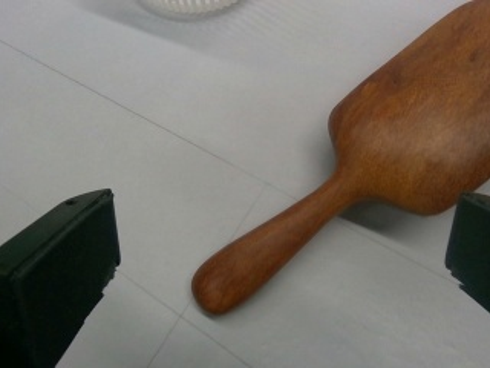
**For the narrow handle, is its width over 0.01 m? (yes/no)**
yes

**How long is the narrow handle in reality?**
close to 0.098 m

